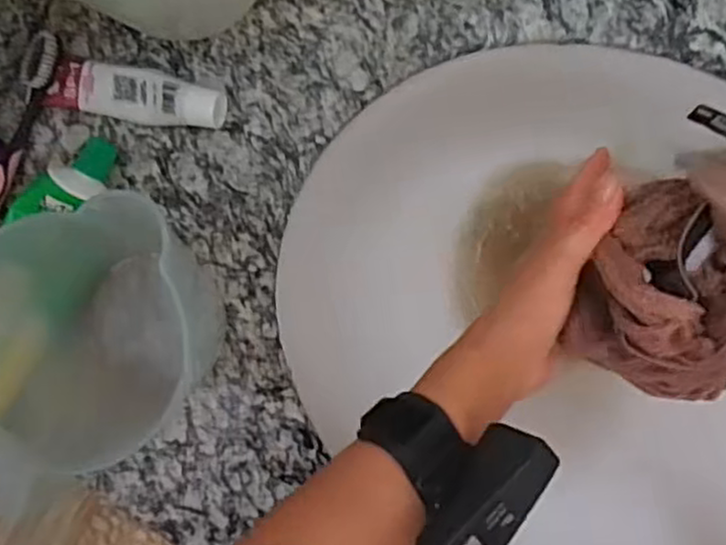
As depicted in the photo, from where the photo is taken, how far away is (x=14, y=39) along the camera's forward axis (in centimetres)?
39.2

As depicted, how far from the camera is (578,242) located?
1.197 feet

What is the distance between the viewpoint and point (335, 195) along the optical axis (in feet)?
1.713

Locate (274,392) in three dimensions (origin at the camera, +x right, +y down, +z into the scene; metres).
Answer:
(-0.050, 0.067, 0.406)

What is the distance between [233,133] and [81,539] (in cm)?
106.5

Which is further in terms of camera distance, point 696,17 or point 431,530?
point 696,17

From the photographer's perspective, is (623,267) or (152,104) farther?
(152,104)

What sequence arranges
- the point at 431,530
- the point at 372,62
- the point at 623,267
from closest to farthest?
1. the point at 431,530
2. the point at 623,267
3. the point at 372,62

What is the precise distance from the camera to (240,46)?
40.3 centimetres

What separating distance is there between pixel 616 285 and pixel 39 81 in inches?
12.84

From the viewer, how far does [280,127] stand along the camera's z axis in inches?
15.79

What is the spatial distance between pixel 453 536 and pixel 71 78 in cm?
31.5

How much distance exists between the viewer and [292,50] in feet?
1.309

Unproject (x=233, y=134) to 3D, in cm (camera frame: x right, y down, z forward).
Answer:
(-7.3, -7.7, 40.4)

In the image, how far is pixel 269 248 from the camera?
407 millimetres

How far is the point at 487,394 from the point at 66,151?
0.273m

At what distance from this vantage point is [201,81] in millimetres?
403

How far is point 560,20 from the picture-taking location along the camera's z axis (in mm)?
386

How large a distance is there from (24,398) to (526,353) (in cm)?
28.3

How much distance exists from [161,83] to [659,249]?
0.274 meters

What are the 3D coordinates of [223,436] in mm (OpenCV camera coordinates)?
(-79, 92, 406)

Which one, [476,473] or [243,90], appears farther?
[243,90]

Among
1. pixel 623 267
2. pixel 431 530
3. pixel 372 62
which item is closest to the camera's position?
pixel 431 530
